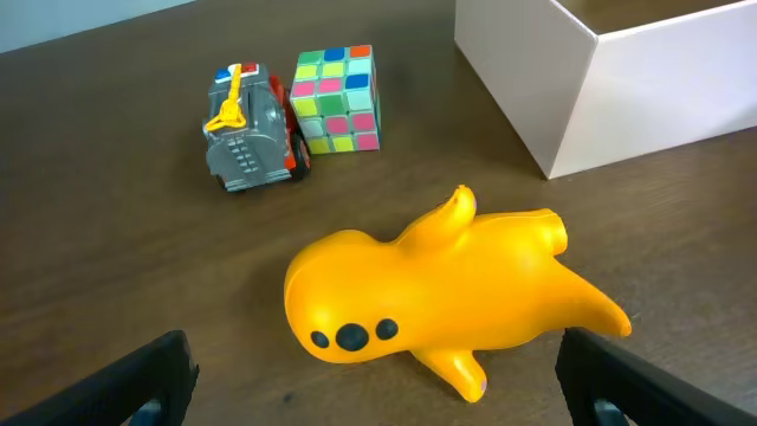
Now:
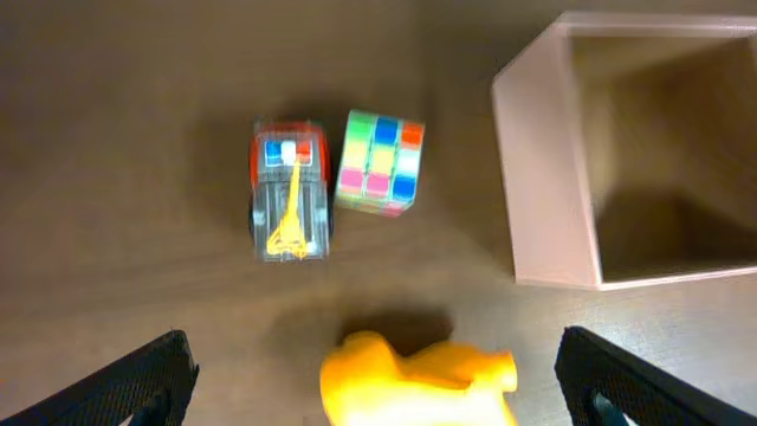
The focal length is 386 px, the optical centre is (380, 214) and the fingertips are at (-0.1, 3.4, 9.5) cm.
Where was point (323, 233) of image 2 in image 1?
[278, 130]
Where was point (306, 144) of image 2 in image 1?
[252, 65]
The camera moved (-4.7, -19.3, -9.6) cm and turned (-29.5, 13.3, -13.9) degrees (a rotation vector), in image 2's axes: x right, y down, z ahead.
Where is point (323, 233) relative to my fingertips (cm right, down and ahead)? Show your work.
Same point in image 1: (278, 130)
Lens distortion: small
Corrected for the turn = (278, 130) rotated by (29.5, -13.3, 13.9) degrees = (182, -210)
Shift in y = -210 − 233 = -443 px
Pixels from centre = -210 − 214 = -424 px
Depth = (focal length × move down − pixels from centre × move ahead) / shift = (386 × (-19.3) − (-424) × (-9.6)) / (-443) = (-7449.8 − 4070.4) / (-443) = -11520.2 / (-443) = 26.0 cm
Right of the camera = (x − centre x) × depth / focal length = (323 − 380) × 26.0 / 386 = -3.8 cm
Down from the camera = (y − centre y) × depth / focal length = (233 − 214) × 26.0 / 386 = 1.3 cm
Offset = (right, down, depth) − fingertips = (-3.8, 1.3, 26.0) − (-0.1, 3.4, 9.5) = (-3.7, -2.1, 16.5) cm
Between the fingers? no
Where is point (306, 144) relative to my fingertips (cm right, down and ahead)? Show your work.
Same point in image 1: (252, 65)
Lens distortion: small
Corrected for the turn = (252, 65) rotated by (29.5, -13.3, 13.9) degrees = (139, -382)
Shift in y = -382 − 144 = -526 px
Pixels from centre = -382 − 214 = -596 px
Depth = (focal length × move down − pixels from centre × move ahead) / shift = (386 × (-19.3) − (-596) × (-9.6)) / (-526) = (-7449.8 − 5721.6) / (-526) = -13171.4 / (-526) = 25.0 cm
Right of the camera = (x − centre x) × depth / focal length = (306 − 380) × 25.0 / 386 = -4.8 cm
Down from the camera = (y − centre y) × depth / focal length = (144 − 214) × 25.0 / 386 = -4.5 cm
Offset = (right, down, depth) − fingertips = (-4.8, -4.5, 25.0) − (-0.1, 3.4, 9.5) = (-4.7, -7.9, 15.5) cm
Between the fingers? no
